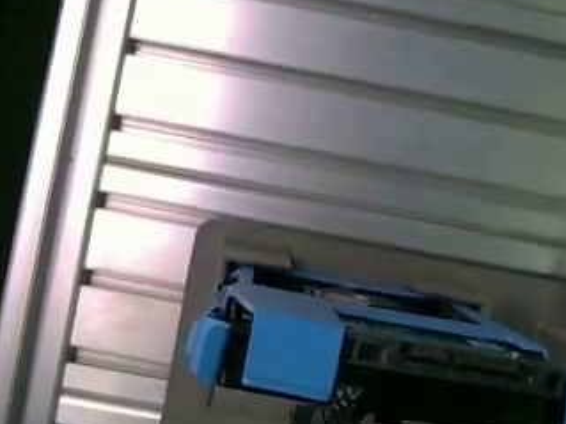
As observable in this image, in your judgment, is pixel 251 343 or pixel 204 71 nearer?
pixel 251 343

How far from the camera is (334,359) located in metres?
0.20

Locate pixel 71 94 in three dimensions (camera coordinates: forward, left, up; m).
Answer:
(0.356, 0.108, 0.060)

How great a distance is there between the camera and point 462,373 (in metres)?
0.21

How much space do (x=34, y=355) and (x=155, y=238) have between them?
0.09 m

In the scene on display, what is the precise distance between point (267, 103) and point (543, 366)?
0.20 metres

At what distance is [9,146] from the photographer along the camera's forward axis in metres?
1.14

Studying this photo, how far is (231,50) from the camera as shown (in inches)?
13.99

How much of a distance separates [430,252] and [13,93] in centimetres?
95.6

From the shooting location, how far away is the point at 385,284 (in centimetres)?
34.2

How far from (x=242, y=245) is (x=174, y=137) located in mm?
65

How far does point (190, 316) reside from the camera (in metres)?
0.35

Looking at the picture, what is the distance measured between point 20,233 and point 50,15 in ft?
2.88

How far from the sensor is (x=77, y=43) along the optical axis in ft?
1.16

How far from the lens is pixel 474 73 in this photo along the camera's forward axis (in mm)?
358

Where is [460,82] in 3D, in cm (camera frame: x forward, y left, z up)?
(35.8, -9.2, 6.7)

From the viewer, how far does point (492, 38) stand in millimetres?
358

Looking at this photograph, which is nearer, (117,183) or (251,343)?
(251,343)

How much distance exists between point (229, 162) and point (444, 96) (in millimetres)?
115

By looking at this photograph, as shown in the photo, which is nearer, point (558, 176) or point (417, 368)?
point (417, 368)

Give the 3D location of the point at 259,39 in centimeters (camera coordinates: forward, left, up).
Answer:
(35.5, 1.2, 8.8)
